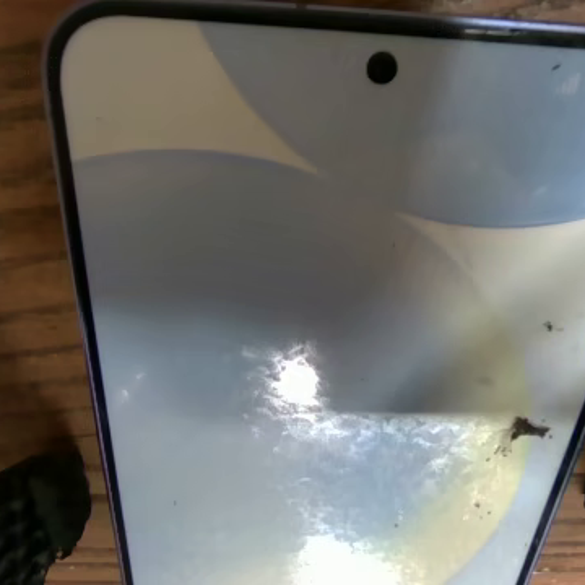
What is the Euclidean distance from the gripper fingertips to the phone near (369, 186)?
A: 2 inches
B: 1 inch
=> A
